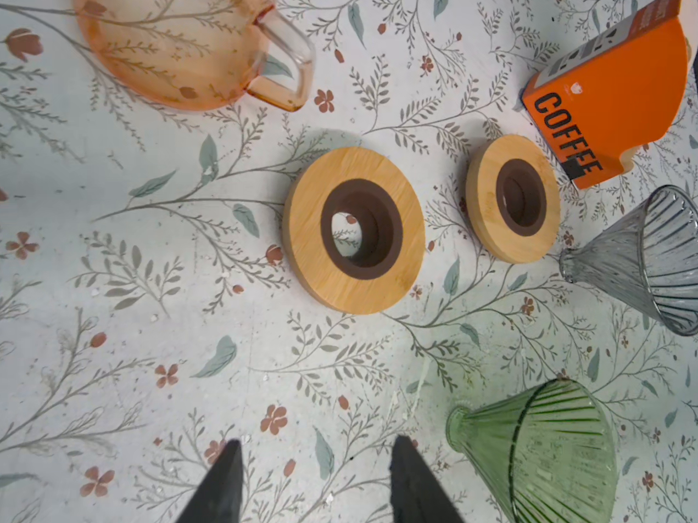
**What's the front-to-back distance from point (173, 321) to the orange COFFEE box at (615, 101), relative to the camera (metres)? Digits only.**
0.127

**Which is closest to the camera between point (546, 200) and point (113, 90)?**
point (113, 90)

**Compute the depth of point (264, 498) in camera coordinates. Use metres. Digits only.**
0.218

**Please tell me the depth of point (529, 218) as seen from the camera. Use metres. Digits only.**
0.325

